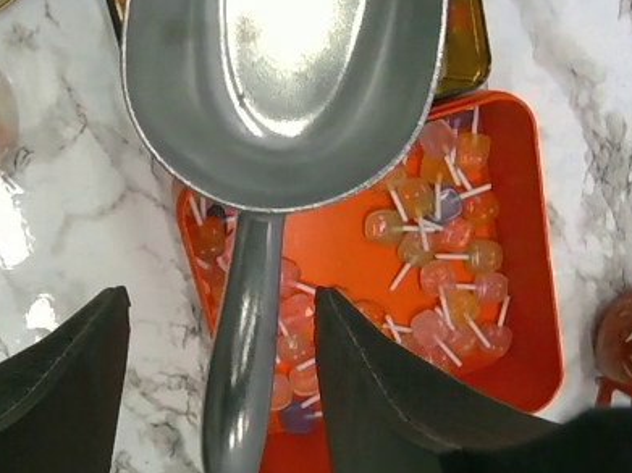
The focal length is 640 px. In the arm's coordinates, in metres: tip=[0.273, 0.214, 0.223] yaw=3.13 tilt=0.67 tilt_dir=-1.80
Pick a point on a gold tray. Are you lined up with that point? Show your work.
Gold tray: at (466, 50)
Going straight down, the gripper lands at: (177, 189)
Error right in the picture: about 0.141 m
Error up in the picture: about 0.063 m
Picture right, in the arm's axes = (cos(yaw), sin(yaw)) = (cos(3.13), sin(3.13)) = (-1.000, 0.012)
Picture up, in the arm's axes = (-sin(yaw), cos(yaw)) = (-0.012, -1.000)
Move = error right * picture right + error up * picture up = 0.141 * (-1.000, 0.012) + 0.063 * (-0.012, -1.000) = (-0.142, -0.061) m
New position = tip + move = (0.273, 0.214) + (-0.142, -0.061) = (0.131, 0.153) m
Length of the move = sqrt((-0.142)^2 + (-0.061)^2) = 0.155 m
Lined up (within 0.02 m)? 0.155 >= 0.02, so no
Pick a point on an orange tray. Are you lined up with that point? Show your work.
Orange tray: at (524, 378)
Going straight down, the gripper lands at: (177, 189)
Error right in the picture: about 0.202 m
Error up in the picture: about -0.126 m
Picture right, in the arm's axes = (cos(yaw), sin(yaw)) = (cos(3.13), sin(3.13)) = (-1.000, 0.012)
Picture up, in the arm's axes = (-sin(yaw), cos(yaw)) = (-0.012, -1.000)
Move = error right * picture right + error up * picture up = 0.202 * (-1.000, 0.012) + (-0.126) * (-0.012, -1.000) = (-0.200, 0.128) m
New position = tip + move = (0.273, 0.214) + (-0.200, 0.128) = (0.073, 0.342) m
Length of the move = sqrt((-0.200)^2 + 0.128^2) = 0.237 m
Lined up (within 0.02 m)? 0.237 >= 0.02, so no
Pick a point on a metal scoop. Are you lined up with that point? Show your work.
Metal scoop: at (283, 23)
Going straight down, the gripper lands at: (177, 189)
Error right in the picture: about 0.024 m
Error up in the picture: about 0.066 m
Picture right, in the arm's axes = (cos(yaw), sin(yaw)) = (cos(3.13), sin(3.13)) = (-1.000, 0.012)
Picture up, in the arm's axes = (-sin(yaw), cos(yaw)) = (-0.012, -1.000)
Move = error right * picture right + error up * picture up = 0.024 * (-1.000, 0.012) + 0.066 * (-0.012, -1.000) = (-0.025, -0.066) m
New position = tip + move = (0.273, 0.214) + (-0.025, -0.066) = (0.248, 0.148) m
Length of the move = sqrt((-0.025)^2 + (-0.066)^2) = 0.071 m
Lined up (within 0.02 m)? 0.071 >= 0.02, so no
